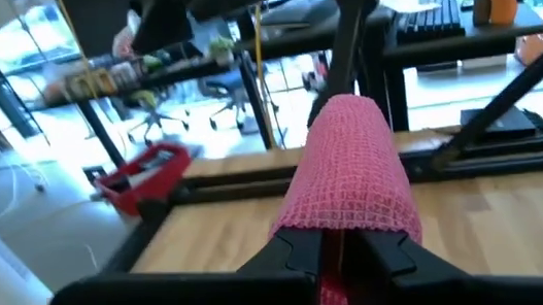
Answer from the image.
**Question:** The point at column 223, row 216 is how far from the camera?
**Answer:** 2.1 ft

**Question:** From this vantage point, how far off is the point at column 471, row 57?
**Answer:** 2.4 ft

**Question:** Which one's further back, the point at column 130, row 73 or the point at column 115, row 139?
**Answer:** the point at column 115, row 139

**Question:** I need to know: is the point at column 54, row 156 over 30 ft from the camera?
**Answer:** no

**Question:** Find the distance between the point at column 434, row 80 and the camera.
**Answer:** 9.1 ft

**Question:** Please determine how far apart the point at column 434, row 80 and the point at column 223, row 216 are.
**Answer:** 8.9 ft

